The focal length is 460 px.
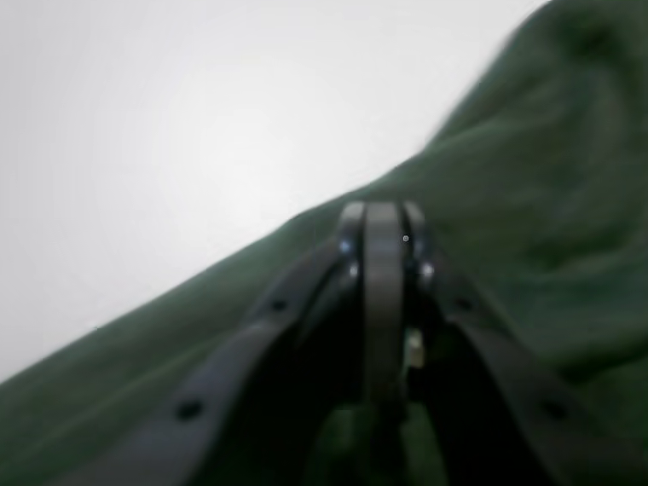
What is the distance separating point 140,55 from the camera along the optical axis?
154mm

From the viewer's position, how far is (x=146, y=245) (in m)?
0.147

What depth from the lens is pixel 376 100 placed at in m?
0.168

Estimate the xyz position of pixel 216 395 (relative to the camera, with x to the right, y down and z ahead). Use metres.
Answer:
(-0.015, 0.022, 0.068)

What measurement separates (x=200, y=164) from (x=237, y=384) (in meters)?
0.098

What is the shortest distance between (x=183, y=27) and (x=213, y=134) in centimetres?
3.6

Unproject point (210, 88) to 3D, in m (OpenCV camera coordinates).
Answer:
(-0.036, -0.050, 0.157)

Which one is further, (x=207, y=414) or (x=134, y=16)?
(x=134, y=16)

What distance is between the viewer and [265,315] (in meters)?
0.086

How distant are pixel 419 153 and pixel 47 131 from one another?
0.116 metres

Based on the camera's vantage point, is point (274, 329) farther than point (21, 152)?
No

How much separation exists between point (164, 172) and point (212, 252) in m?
0.028

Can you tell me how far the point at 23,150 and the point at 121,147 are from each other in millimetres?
26

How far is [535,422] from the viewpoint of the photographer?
0.186 ft

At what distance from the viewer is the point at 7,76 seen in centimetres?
14.5

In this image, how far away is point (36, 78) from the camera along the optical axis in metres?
0.146

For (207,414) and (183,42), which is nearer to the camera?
(207,414)

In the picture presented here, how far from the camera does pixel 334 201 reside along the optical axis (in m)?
0.157

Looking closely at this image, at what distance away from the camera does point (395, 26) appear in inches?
6.82

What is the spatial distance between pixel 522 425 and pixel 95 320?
0.127 meters

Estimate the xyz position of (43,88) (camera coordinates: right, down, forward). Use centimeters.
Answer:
(-8.1, -4.5, 14.7)
